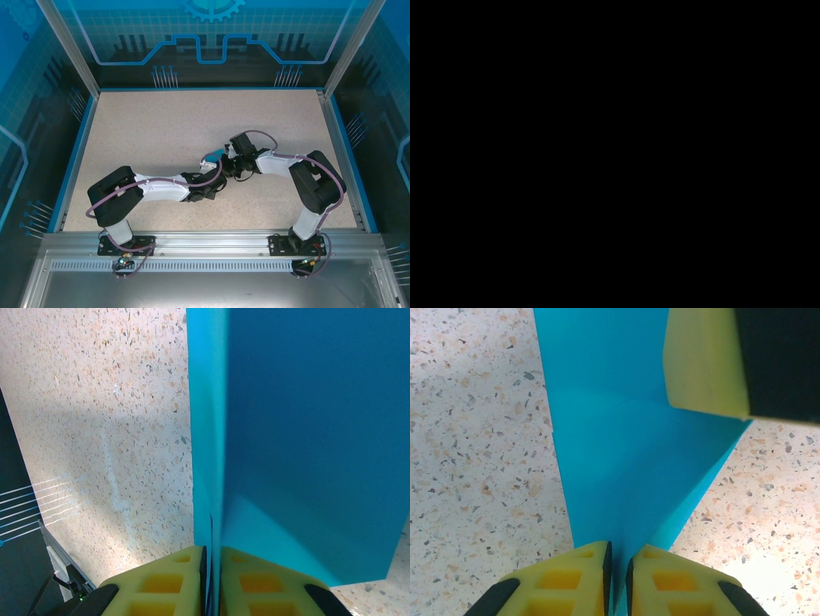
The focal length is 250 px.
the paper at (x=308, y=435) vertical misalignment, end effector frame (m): 0.04 up
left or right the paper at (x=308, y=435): right
